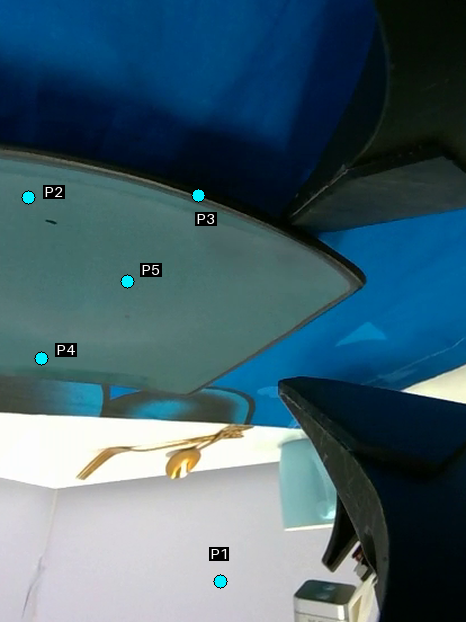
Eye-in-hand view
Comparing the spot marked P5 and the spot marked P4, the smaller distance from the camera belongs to the spot marked P5.
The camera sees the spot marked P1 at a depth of 27.3 in.
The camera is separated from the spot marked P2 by 5.1 in.
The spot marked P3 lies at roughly 5.0 in from the camera.
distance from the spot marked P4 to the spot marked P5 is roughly 3.9 in
